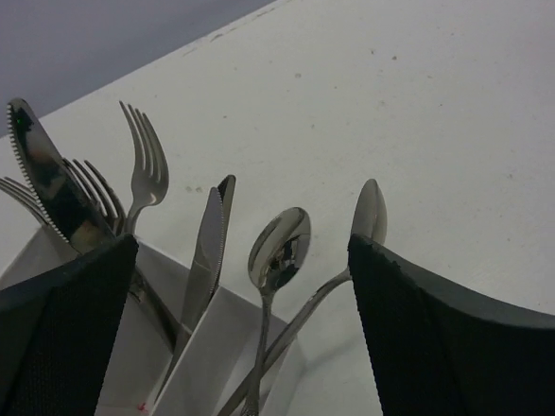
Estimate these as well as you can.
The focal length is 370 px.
Query: Compute the distance between the fingertips and the knife at pixel column 207, row 261. Use inches. Digits only.
Result: 2.0
Query: So is the fork at pixel column 150, row 169 left of the fingers, or right of them?
Result: left
Query: With 1 inch more along my pointing direction, would I still be short of the fork at pixel column 150, row 169? (Y/N)
Result: Y
